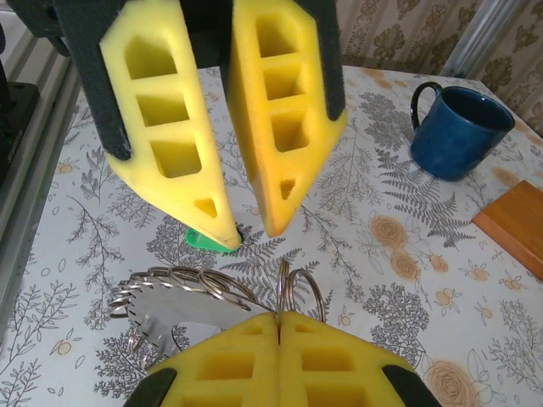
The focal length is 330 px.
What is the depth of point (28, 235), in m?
0.26
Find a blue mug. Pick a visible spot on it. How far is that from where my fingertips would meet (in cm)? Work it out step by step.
Where the fingertips would meet: at (278, 329), depth: about 9.3 cm
Blue mug: at (464, 125), depth: about 35.6 cm
Forward = object depth - fingertip depth = 35.6 - 9.3 = 26.3 cm
Right of the fingertips: about 20.6 cm
Down from the fingertips: about -12.0 cm
Distance = sqrt(forward^2 + right^2 + down^2) = sqrt(26.3^2 + 20.6^2 + (-12.0)^2) = 35.5 cm
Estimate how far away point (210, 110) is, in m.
0.42
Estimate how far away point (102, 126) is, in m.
0.08
